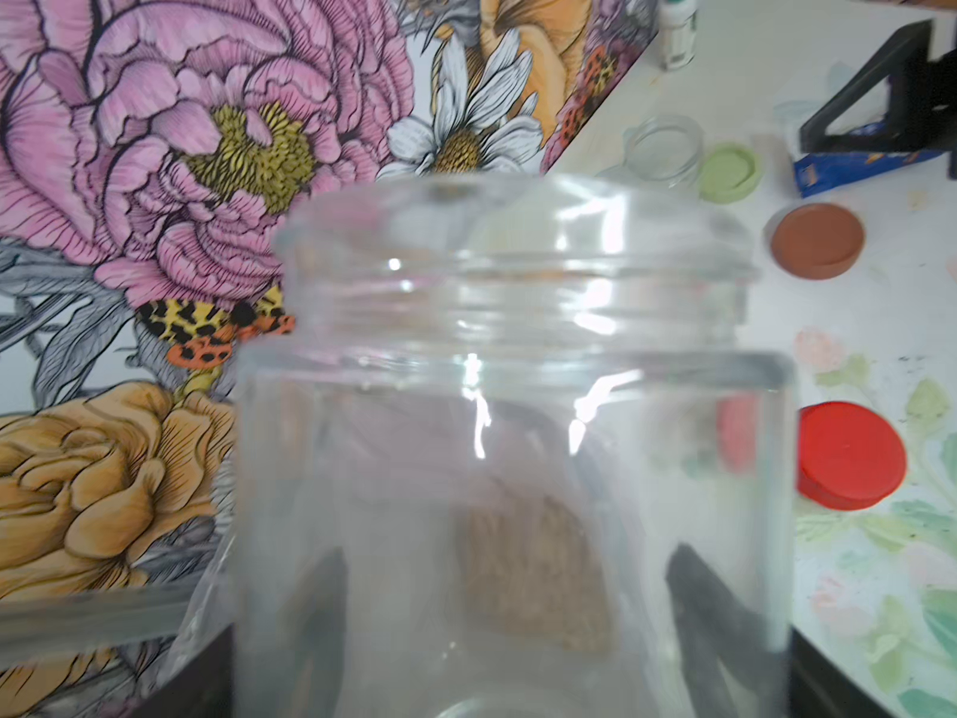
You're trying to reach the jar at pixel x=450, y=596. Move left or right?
left

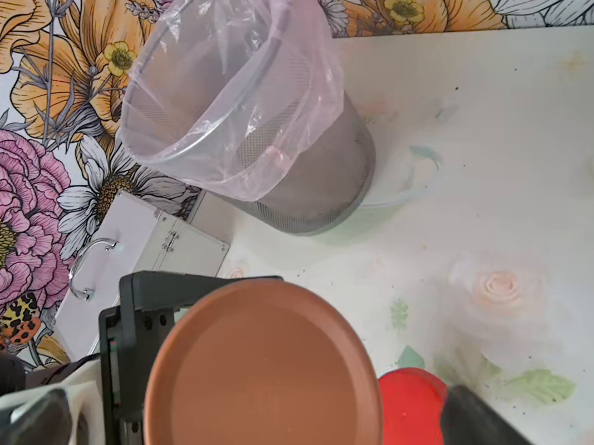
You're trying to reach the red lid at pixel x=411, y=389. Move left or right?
right

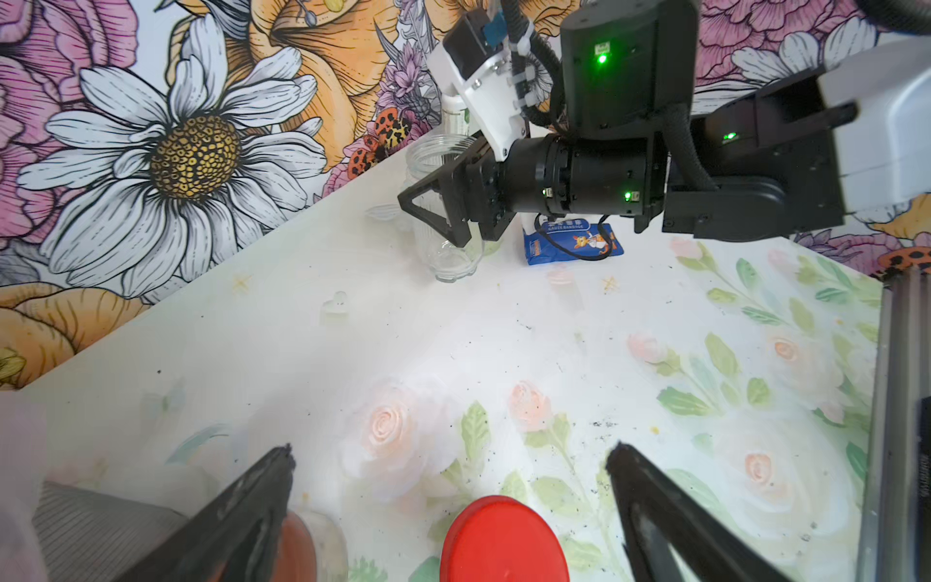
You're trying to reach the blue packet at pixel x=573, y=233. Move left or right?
right

